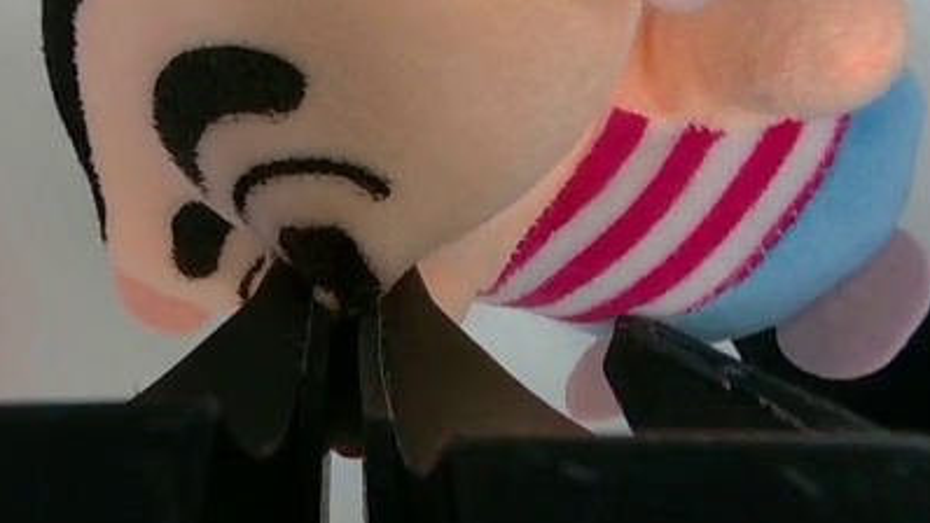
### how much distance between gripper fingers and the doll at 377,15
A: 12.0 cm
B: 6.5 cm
B

